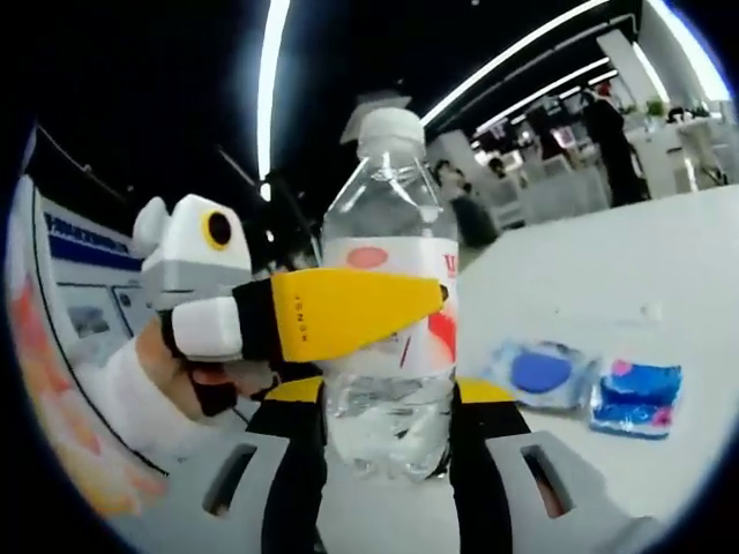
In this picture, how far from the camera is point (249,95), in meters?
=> It's 1.693 m away.
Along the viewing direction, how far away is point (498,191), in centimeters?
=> 243.3 cm.
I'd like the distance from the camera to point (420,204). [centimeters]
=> About 8.3 cm from the camera.
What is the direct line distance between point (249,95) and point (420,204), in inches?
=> Somewhere around 106.8 in.
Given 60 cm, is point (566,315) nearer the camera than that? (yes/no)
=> Yes.
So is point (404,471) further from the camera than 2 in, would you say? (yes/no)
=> Yes.
